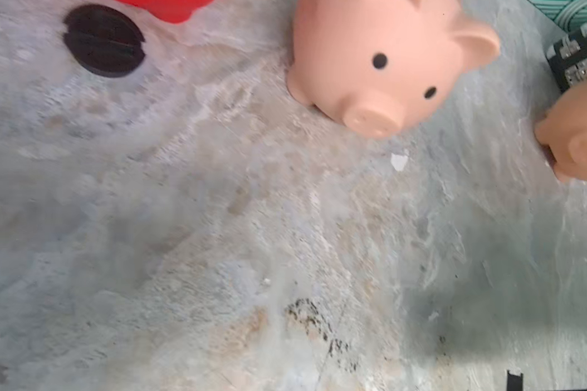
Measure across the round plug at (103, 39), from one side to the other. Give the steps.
True size ≈ 3.4 cm
Edges: (79, 63), (127, 16)
Size in the image = sqrt((127 - 79)^2 + (63 - 16)^2) = 67 px
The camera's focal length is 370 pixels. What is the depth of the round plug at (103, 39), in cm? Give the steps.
Distance = focal length * true size / size in the image = 370 * 3.4 / 67 = 18.8 cm
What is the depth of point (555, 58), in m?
0.515
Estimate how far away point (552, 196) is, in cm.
42.8
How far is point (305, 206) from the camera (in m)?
0.237
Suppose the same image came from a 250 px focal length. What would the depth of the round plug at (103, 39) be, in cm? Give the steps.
Distance = focal length * true size / size in the image = 250 * 3.4 / 67 = 12.7 cm
